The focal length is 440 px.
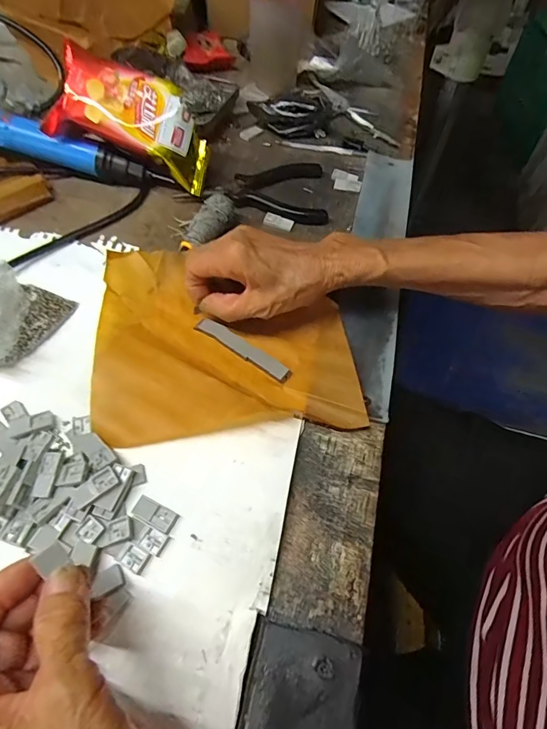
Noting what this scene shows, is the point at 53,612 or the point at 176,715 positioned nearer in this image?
the point at 53,612

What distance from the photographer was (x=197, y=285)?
1.104 ft

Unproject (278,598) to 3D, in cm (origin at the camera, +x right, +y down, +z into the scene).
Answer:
(0.3, 13.8, 25.8)

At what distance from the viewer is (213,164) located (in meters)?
0.50

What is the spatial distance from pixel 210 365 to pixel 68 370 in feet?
0.35

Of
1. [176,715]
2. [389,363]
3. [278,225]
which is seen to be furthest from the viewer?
[278,225]

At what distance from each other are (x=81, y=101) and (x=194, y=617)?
0.44m

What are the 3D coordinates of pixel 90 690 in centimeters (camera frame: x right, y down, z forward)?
(-6.6, 11.7, 15.7)

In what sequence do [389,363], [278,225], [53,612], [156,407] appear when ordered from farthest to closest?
[278,225], [389,363], [156,407], [53,612]

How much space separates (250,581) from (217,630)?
3.1cm

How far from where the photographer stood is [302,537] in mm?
276

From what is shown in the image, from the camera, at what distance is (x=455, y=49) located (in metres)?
0.60

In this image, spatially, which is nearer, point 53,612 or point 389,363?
point 53,612

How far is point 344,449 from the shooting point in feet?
1.02

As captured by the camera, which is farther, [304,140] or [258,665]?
[304,140]

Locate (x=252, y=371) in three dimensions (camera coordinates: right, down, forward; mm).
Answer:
(-16, 6, 339)

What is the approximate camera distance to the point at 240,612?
248 millimetres

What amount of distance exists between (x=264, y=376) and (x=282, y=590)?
0.15 meters

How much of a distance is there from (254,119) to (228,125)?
0.03 m

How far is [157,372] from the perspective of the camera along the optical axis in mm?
315

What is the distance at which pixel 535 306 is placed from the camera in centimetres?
33.3

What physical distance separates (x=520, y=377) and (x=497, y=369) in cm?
5.3

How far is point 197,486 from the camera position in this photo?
0.928 feet
